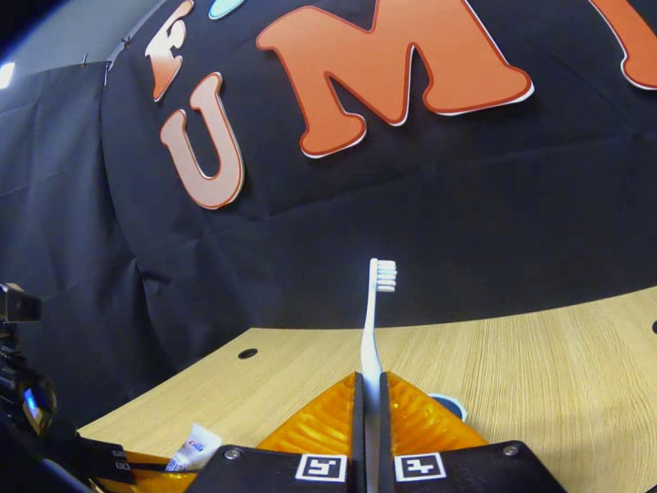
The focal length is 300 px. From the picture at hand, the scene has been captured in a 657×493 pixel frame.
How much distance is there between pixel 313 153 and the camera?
48.4cm

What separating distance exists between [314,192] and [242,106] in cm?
25.7

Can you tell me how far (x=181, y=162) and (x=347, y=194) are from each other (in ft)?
1.625

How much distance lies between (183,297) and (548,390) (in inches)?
37.11

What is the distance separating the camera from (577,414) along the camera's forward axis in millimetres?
174

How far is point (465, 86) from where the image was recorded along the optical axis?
307mm

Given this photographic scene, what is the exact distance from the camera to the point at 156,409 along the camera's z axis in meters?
0.481

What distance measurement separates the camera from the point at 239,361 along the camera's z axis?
0.669 m

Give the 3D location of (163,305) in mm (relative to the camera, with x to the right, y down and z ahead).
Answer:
(-546, 211, 836)

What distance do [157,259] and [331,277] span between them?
0.597 meters

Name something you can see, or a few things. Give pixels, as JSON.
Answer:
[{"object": "toothbrush", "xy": [373, 324]}, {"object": "toothpaste", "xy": [192, 450]}]

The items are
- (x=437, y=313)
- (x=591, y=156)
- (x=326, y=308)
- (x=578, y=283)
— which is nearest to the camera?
(x=591, y=156)

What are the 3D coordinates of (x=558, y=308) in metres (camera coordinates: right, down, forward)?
(0.403, 0.125, 0.391)

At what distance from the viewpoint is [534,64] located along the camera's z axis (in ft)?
0.788

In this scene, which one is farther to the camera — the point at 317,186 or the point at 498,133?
the point at 317,186

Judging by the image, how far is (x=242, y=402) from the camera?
0.467 m

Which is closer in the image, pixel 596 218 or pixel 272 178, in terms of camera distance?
pixel 596 218

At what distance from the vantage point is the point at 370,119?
1.332ft
